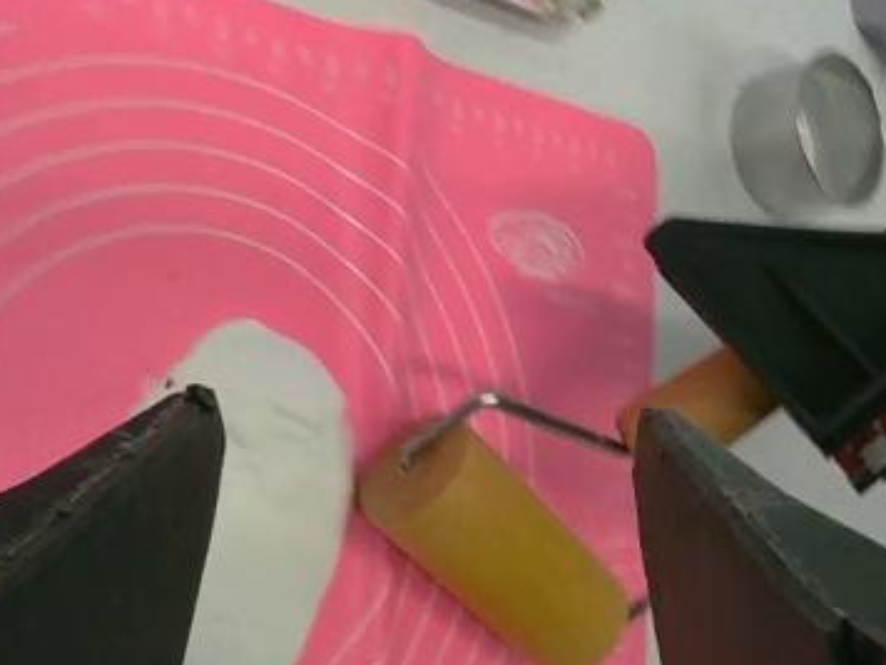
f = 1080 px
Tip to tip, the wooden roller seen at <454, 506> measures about 98 mm.
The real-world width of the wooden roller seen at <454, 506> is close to 40 mm.
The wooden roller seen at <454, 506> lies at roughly 319 mm from the camera.
